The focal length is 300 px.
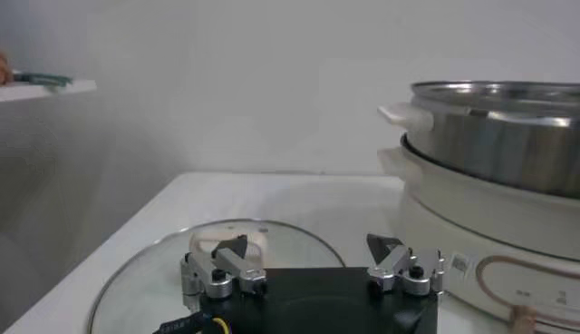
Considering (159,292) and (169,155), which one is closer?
(159,292)

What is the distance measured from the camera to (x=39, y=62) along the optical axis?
2.006 ft

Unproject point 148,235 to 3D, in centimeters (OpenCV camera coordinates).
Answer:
(-21.6, 9.8, 44.3)

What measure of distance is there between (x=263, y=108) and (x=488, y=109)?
454 millimetres

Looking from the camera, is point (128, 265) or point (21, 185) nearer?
point (128, 265)

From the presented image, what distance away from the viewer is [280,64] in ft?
1.97

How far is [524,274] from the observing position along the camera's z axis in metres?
0.26

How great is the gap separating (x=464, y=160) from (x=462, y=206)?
46 millimetres

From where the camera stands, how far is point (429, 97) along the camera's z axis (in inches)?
11.98

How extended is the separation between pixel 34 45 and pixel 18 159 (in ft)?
0.89

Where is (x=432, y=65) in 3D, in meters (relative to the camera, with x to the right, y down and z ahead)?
(0.279, -0.207, 0.591)

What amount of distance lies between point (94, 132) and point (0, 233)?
0.41m

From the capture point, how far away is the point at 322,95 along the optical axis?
0.62 meters

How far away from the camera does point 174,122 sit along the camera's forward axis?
651mm

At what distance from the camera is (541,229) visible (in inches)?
9.64

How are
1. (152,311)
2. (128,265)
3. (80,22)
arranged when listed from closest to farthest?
(152,311)
(128,265)
(80,22)

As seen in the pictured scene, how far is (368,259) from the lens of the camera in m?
0.40

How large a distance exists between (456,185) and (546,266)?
0.312ft

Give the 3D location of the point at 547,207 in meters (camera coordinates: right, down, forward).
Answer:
(0.204, 0.030, 0.236)

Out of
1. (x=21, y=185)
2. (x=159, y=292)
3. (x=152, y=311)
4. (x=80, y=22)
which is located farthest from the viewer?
(x=21, y=185)

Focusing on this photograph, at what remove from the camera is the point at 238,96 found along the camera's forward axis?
24.64 inches

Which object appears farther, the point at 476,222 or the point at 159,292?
the point at 159,292

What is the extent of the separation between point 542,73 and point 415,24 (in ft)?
0.91
